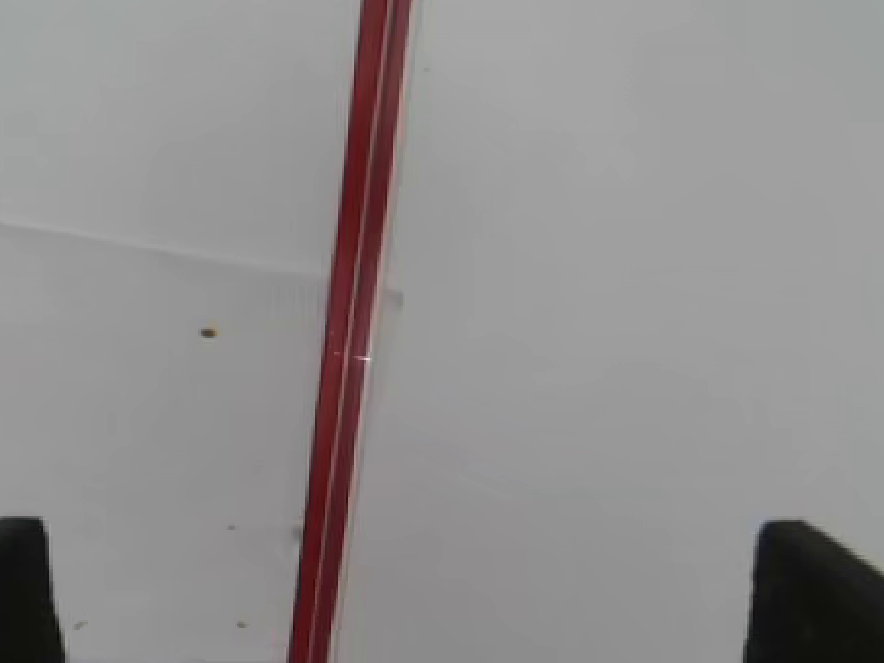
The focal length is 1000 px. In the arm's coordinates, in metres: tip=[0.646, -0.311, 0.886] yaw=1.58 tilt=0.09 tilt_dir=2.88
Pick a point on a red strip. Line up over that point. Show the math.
Red strip: at (361, 271)
Going straight down, the gripper lands at: (387, 319)
Offset right in the picture ≈ -0.007 m
Offset up in the picture ≈ 0.011 m
Picture right, in the arm's axes = (cos(yaw), sin(yaw)) = (cos(1.58), sin(1.58)) = (-0.009, 1.000)
Picture up, in the arm's axes = (-sin(yaw), cos(yaw)) = (-1.000, -0.009)
Move = offset right × picture right + offset up × picture up = -0.007 × (-0.009, 1.000) + 0.011 × (-1.000, -0.009) = (-0.011, -0.007) m
New position = tip + move = (0.646, -0.311) + (-0.011, -0.007) = (0.635, -0.318) m
Distance to move = √((-0.011)² + (-0.007)²) = 0.013 m
Lined up before moving (within 0.02 m)? 0.013 < 0.02, so yes
